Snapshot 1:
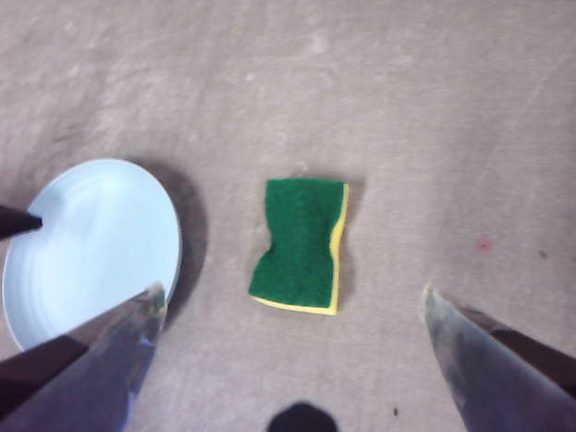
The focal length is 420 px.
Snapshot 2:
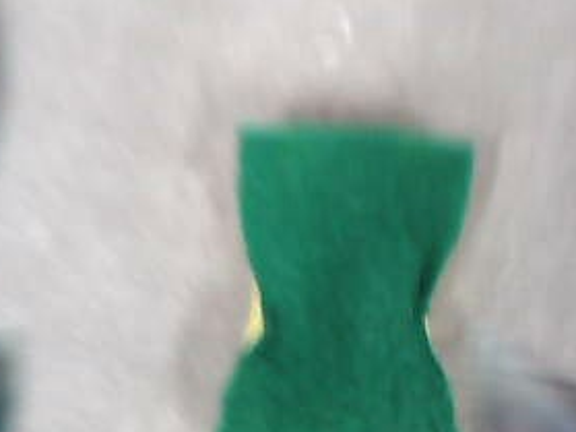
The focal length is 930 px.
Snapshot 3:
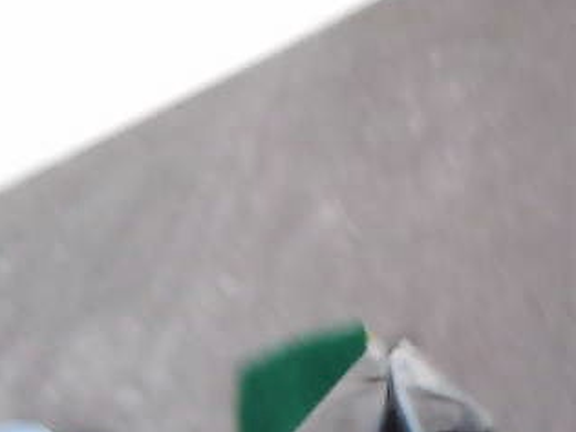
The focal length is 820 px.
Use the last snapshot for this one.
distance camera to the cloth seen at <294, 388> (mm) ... 349
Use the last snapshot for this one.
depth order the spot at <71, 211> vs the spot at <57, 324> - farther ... spot at <71, 211>
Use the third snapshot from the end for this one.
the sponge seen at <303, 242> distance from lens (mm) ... 313
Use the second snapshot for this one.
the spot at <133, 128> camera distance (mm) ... 297
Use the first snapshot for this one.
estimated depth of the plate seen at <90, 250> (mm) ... 421
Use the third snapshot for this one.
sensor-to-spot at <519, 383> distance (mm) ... 326
